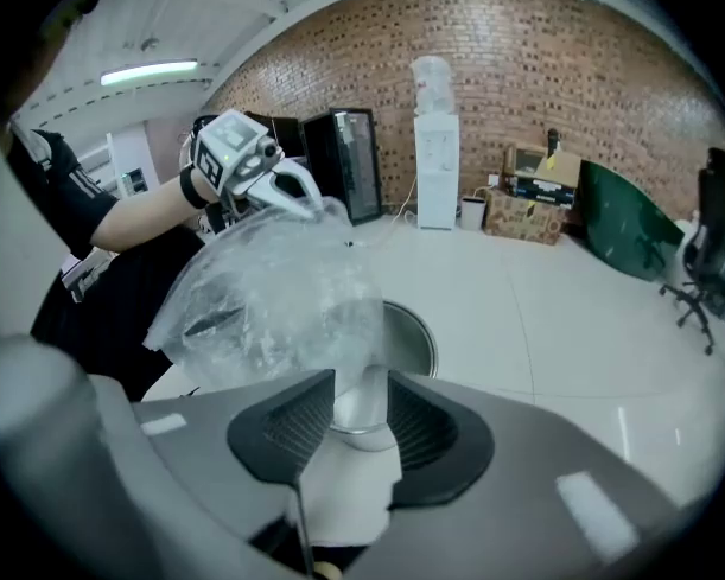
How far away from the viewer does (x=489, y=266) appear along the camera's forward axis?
0.880 meters

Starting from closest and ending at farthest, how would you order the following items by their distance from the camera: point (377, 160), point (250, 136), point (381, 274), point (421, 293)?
point (250, 136) → point (421, 293) → point (381, 274) → point (377, 160)

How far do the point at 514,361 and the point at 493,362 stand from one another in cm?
7.9

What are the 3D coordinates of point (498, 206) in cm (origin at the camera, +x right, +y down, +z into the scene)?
(99.5, -59.7, 103.8)

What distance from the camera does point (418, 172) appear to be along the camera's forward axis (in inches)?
45.13

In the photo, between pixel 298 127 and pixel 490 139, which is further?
pixel 298 127

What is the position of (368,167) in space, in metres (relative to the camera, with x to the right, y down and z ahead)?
(0.056, -1.150, 1.478)

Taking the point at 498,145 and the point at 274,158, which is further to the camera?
the point at 498,145

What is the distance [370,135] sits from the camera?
4.280 feet

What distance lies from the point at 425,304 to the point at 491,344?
1.004 feet

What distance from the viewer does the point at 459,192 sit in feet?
4.679

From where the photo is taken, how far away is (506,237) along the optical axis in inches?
44.40

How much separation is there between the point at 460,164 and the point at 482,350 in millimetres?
1588

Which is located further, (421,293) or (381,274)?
(381,274)

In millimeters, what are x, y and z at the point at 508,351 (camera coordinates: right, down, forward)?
(496, 214, 495)

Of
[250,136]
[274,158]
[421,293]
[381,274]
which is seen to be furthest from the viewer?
[381,274]

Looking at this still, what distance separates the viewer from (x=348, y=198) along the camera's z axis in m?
1.551

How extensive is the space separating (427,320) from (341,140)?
1560 mm

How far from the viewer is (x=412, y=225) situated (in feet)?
4.912

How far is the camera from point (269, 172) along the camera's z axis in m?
0.203

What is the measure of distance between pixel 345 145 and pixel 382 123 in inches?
17.71

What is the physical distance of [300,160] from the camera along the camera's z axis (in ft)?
5.248

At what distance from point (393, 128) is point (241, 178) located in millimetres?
1799
